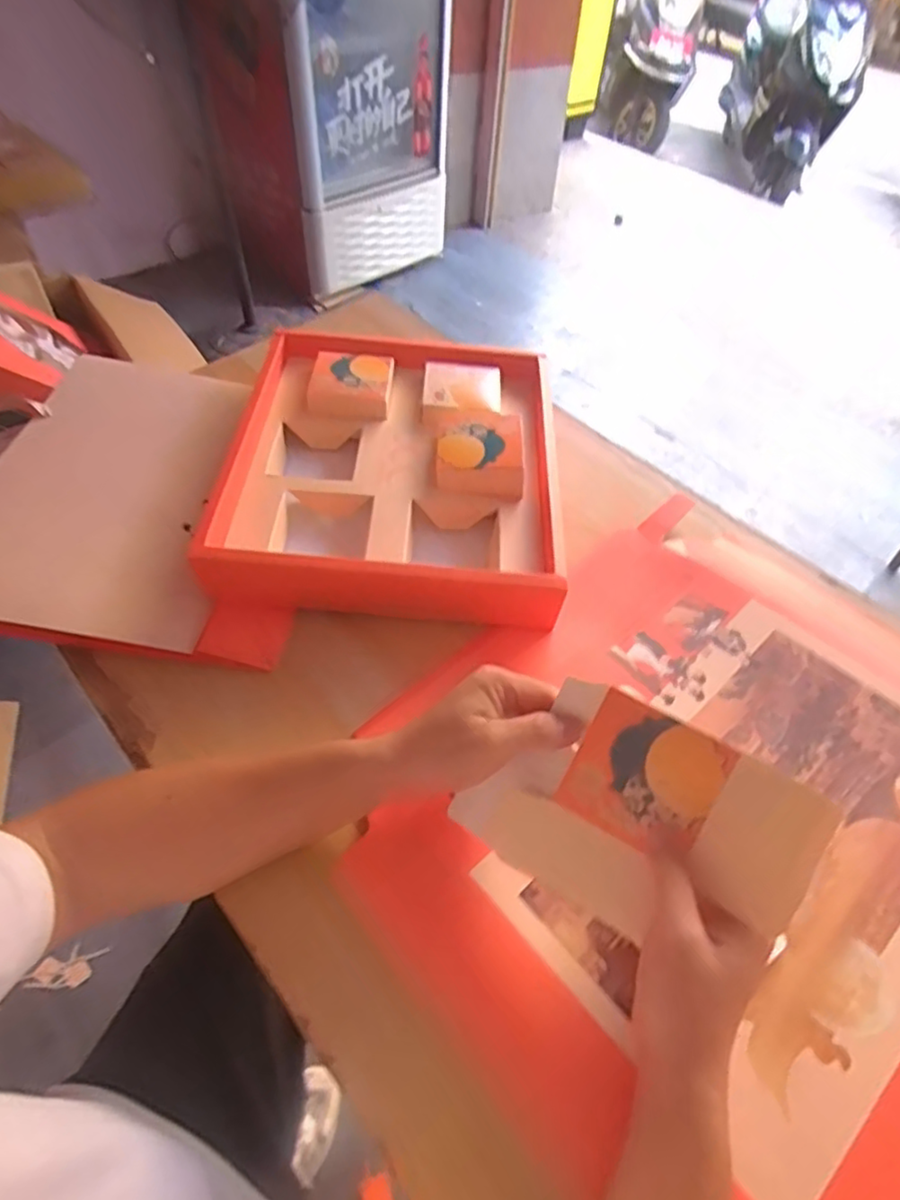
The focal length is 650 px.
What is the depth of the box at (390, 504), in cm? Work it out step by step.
Opposite edges: (189, 553), (562, 555)
True size ≈ 38.9 cm
Size in pixels = √((562 - 189)² + (555 - 553)²) = 373 px
Depth = focal length · true size / size in pixels = 650 · 38.9 / 373 = 67.8 cm
